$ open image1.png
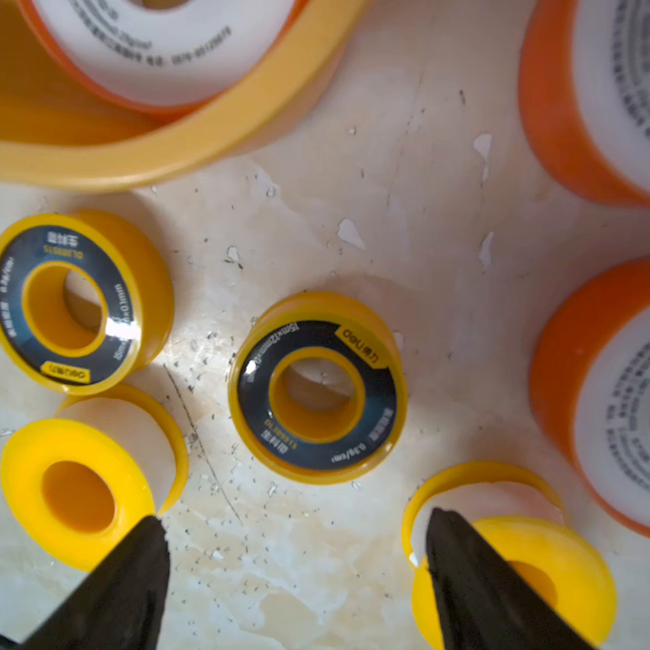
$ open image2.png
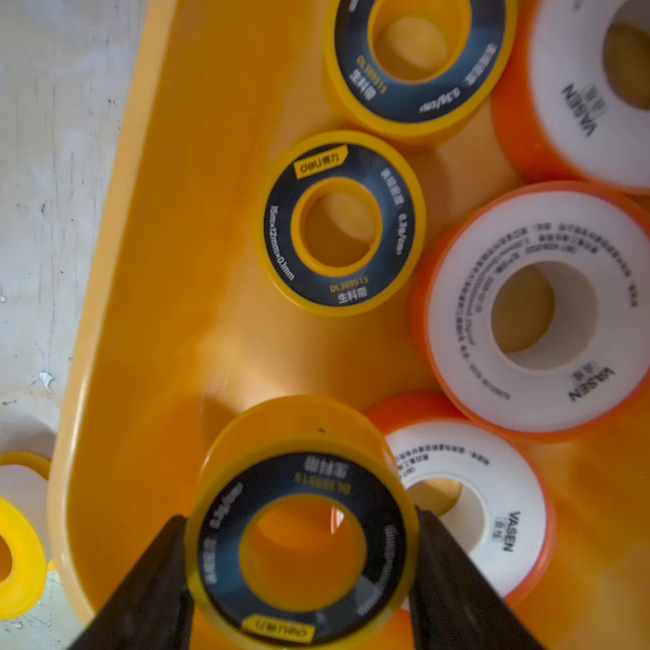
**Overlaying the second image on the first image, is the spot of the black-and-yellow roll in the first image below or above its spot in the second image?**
below

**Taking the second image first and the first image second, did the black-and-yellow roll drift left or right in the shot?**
left

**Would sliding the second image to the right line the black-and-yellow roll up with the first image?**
no

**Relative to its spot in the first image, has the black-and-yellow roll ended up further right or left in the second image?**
right

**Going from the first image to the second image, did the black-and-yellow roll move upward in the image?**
yes

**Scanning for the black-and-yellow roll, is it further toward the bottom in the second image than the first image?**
no

